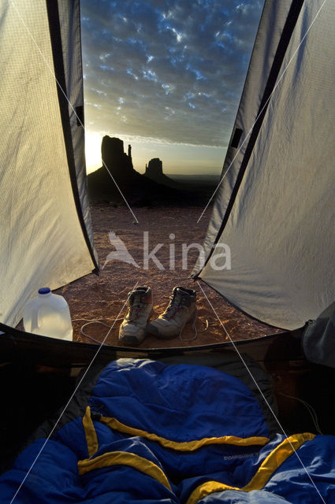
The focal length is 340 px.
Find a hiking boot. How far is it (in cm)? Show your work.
Position in the image: (136, 316)
Opposite edges: (128, 345), (145, 285)
Apparent size = sqrt((145 - 128)^2 + (345 - 285)^2) = 62 px
Actual size: about 26.1 cm
Depth = focal length * actual size / apparent size = 340 * 26.1 / 62 = 143.1 cm
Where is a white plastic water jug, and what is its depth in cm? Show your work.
Position in the image: (48, 315)
Opposite edges: (30, 299), (72, 338)
Apparent size = sqrt((72 - 30)^2 + (338 - 299)^2) = 57 px
Actual size: about 21.6 cm
Depth = focal length * actual size / apparent size = 340 * 21.6 / 57 = 128.8 cm
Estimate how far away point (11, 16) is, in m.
0.98
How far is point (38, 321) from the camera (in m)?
1.29
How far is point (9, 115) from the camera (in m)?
1.07
